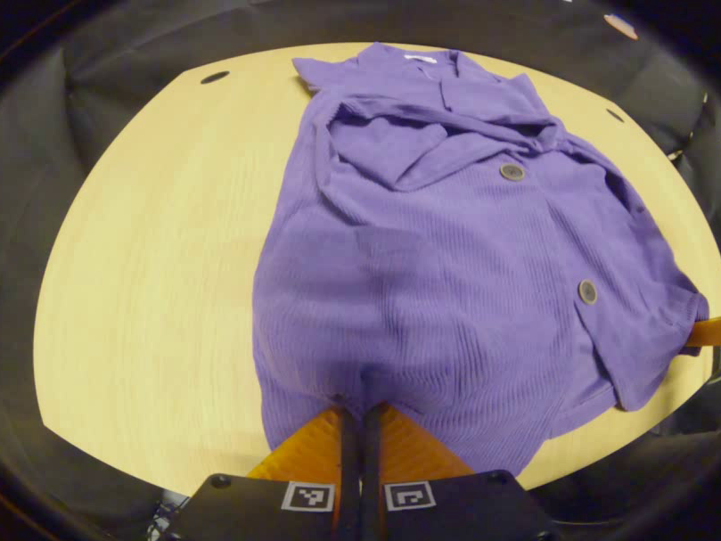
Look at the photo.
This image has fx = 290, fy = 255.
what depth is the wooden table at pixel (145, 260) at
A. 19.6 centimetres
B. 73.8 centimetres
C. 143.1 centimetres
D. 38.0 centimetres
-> A. 19.6 centimetres
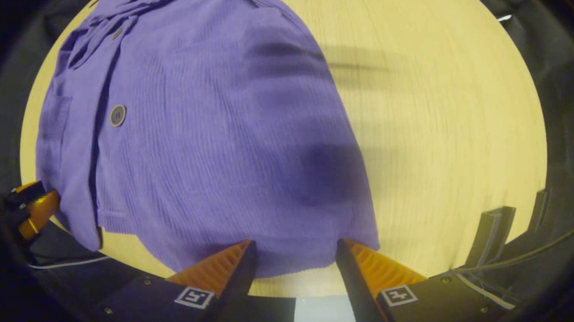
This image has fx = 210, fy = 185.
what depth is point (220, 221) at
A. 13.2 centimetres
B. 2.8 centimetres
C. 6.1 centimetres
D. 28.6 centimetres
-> A. 13.2 centimetres
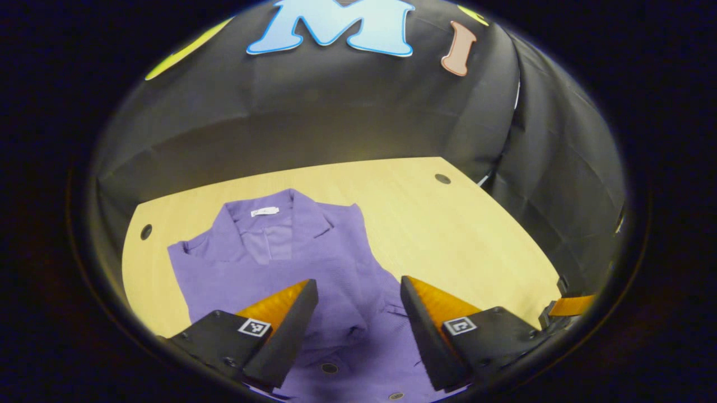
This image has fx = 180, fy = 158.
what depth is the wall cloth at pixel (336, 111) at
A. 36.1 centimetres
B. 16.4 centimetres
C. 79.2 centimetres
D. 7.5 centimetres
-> A. 36.1 centimetres
